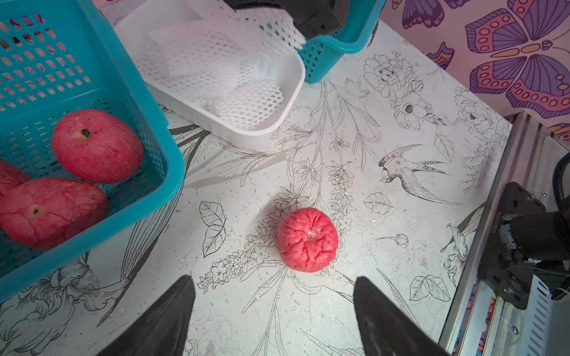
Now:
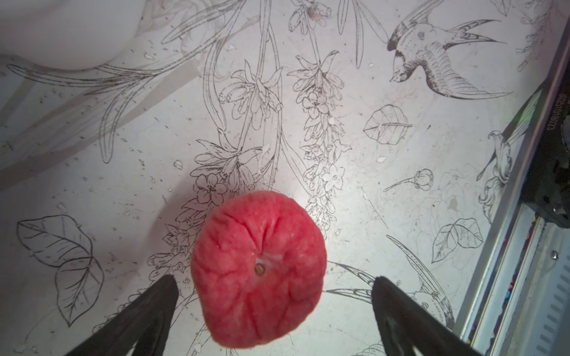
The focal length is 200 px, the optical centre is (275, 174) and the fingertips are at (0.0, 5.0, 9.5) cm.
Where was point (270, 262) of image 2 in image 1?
[314, 232]
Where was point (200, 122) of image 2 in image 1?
[283, 179]
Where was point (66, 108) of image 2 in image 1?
[233, 161]
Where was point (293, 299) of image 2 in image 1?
[322, 249]
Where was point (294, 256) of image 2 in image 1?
[324, 231]
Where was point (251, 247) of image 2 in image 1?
[308, 223]
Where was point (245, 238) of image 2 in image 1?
[306, 219]
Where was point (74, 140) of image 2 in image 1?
[232, 174]
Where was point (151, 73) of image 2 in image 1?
[267, 155]
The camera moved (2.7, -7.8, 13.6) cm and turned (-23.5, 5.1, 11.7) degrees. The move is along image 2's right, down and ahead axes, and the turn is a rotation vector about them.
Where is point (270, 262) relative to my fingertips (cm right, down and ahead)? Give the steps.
Same point in image 1: (314, 232)
Lens distortion: small
Without the rotation = (314, 232) rotated by (23.5, -5.1, -11.7) degrees = (297, 142)
Parallax in y = 142 − 262 = -120 px
Pixels from centre = 142 − 174 = -32 px
Depth = (focal length × move down − pixels from centre × move ahead) ÷ parallax = (200 × (-7.8) − (-32) × 13.6) ÷ (-120) = (-1560 − (-435.2)) ÷ (-120) = -1124.8 ÷ (-120) = 9.4 cm
Right of the camera ≈ -0.2 cm
Down from the camera ≈ 3.8 cm
Offset = (right, down, depth) − fingertips = (-0.2, 3.8, 9.4) − (0.0, 5.0, 9.5) = (-0.2, -1.2, -0.1) cm
Between the fingers? maybe
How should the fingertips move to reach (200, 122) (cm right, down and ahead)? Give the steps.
Same point in image 1: (283, 179)
Lens distortion: small
Without the rotation = (283, 179) rotated by (23.5, -5.1, -11.7) degrees = (257, 93)
Parallax in x = 257 − 200 = 57 px
Pixels from centre = 257 − 275 = -18 px
Depth = (focal length × move right − pixels from centre × move ahead) ÷ parallax = (200 × 2.7 − (-18) × 13.6) ÷ 57 = (540 − (-244.8)) ÷ 57 = 784.8 ÷ 57 = 13.8 cm
Right of the camera ≈ -5.2 cm
Down from the camera ≈ -3.4 cm
Offset = (right, down, depth) − fingertips = (-5.2, -3.4, 13.8) − (0.0, 5.0, 9.5) = (-5.2, -8.4, 4.3) cm
Between the fingers? no
